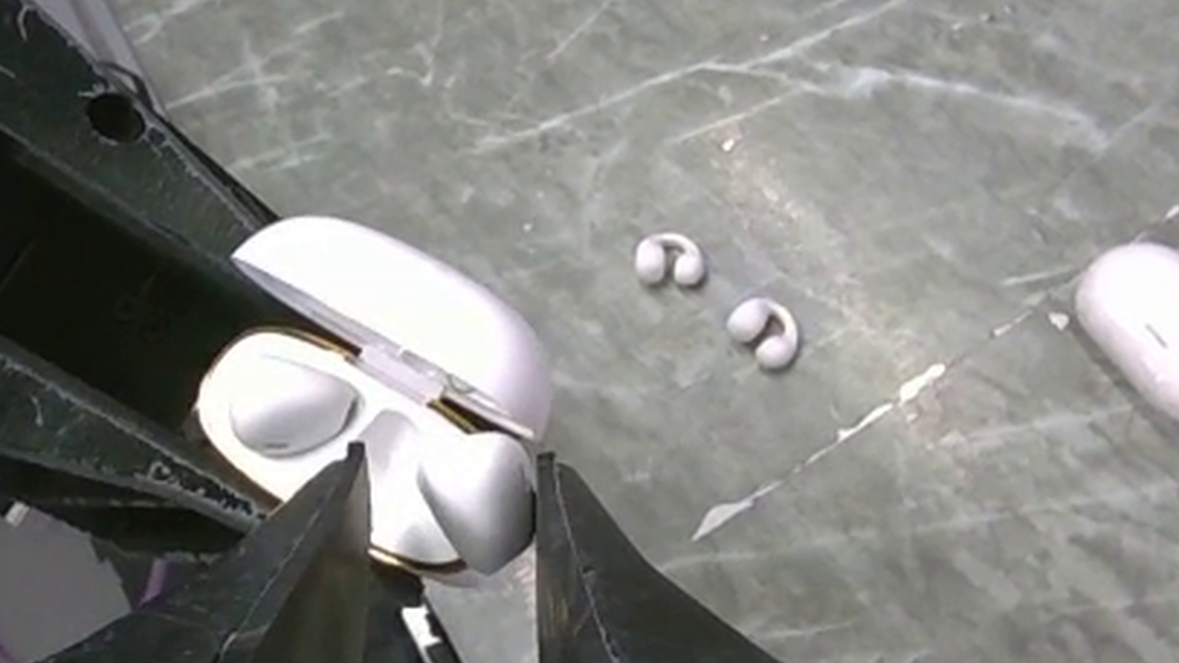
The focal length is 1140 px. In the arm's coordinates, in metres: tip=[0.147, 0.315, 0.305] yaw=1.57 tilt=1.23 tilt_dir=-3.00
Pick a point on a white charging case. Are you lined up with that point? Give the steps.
White charging case: at (438, 360)
Where the gripper would land, going straight down: (780, 642)
Offset right in the image ≈ 0.000 m
Offset up in the image ≈ 0.016 m
Image right, in the arm's axes = (cos(yaw), sin(yaw)) = (cos(1.57), sin(1.57)) = (0.001, 1.000)
Image up, in the arm's axes = (-sin(yaw), cos(yaw)) = (-1.000, 0.001)
Move = offset right × image right + offset up × image up = 0.000 × (0.001, 1.000) + 0.016 × (-1.000, 0.001) = (-0.016, 0.000) m
New position = tip + move = (0.147, 0.315) + (-0.016, 0.000) = (0.131, 0.315) m
Length of the move = √((-0.016)² + 0.000²) = 0.016 m
Lined up (within 0.02 m)? 0.016 < 0.02, so yes
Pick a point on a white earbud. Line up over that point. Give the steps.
White earbud: at (766, 325)
Where the gripper would land, going straight down: (780, 642)
Offset right in the image ≈ 0.004 m
Offset up in the image ≈ 0.117 m
Image right, in the arm's axes = (cos(yaw), sin(yaw)) = (cos(1.57), sin(1.57)) = (0.001, 1.000)
Image up, in the arm's axes = (-sin(yaw), cos(yaw)) = (-1.000, 0.001)
Move = offset right × image right + offset up × image up = 0.004 × (0.001, 1.000) + 0.117 × (-1.000, 0.001) = (-0.117, 0.004) m
New position = tip + move = (0.147, 0.315) + (-0.117, 0.004) = (0.030, 0.319) m
Length of the move = √((-0.117)² + 0.004²) = 0.117 m
Lined up to begin with (within 0.02 m)? 0.117 ≥ 0.02, so no
